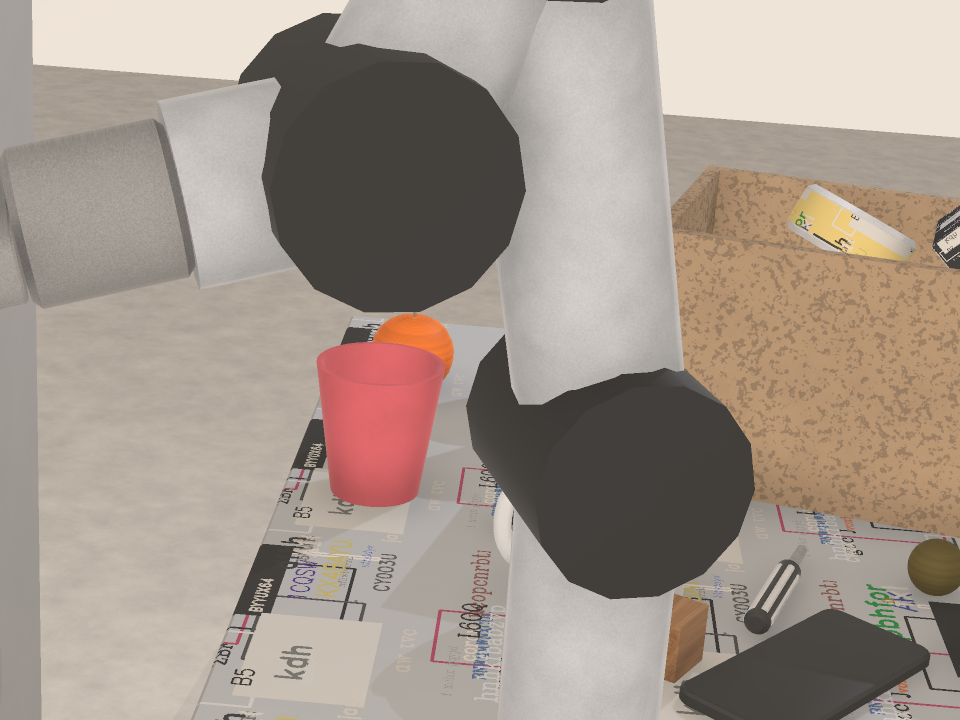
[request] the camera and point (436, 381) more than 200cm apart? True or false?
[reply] False
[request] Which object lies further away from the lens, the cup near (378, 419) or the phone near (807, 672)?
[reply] cup
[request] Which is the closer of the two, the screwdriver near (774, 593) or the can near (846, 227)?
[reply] screwdriver
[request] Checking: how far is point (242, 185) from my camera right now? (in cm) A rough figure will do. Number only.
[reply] 62
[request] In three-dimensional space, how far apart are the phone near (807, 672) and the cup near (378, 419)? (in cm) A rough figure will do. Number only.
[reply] 30
